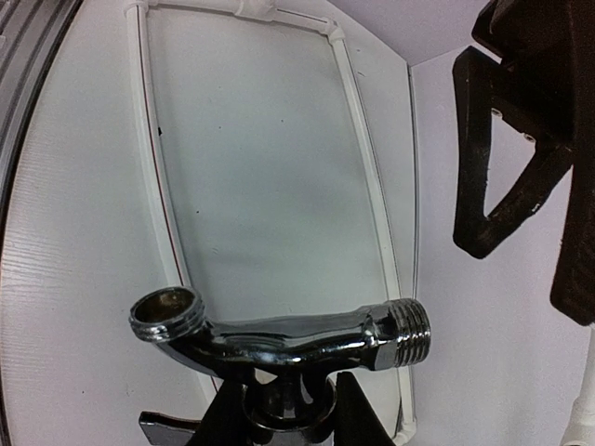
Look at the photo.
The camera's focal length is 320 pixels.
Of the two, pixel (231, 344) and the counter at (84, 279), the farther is the counter at (84, 279).
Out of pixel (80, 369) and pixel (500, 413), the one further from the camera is pixel (500, 413).
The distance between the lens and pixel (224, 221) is 39.5 centimetres.
